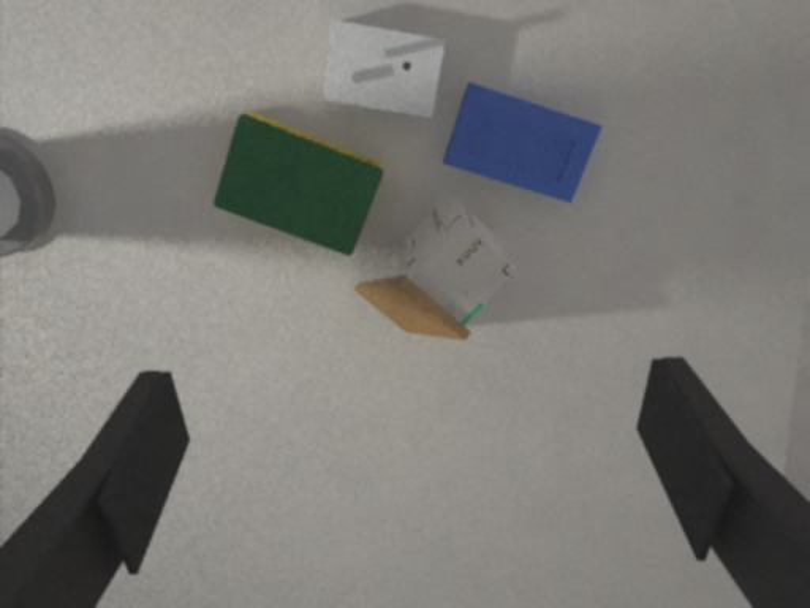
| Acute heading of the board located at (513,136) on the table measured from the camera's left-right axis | 17° |
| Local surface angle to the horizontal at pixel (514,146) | 0° |
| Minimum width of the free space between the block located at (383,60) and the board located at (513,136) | 2 cm |
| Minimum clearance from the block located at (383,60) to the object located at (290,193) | 3 cm |
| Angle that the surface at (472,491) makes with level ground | 0° |
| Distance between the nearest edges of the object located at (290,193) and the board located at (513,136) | 4 cm |
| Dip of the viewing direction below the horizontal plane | 68° |
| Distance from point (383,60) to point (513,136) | 11 cm |
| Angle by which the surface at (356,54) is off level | 0° |
